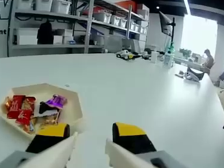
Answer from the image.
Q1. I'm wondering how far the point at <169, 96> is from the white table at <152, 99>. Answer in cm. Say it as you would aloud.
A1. ten centimetres

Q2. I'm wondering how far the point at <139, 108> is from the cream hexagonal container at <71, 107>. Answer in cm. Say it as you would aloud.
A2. twenty centimetres

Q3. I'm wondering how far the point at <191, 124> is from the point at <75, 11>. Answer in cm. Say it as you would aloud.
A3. two hundred ninety-eight centimetres

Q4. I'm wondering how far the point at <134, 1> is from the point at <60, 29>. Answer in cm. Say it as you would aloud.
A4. three hundred sixty-two centimetres

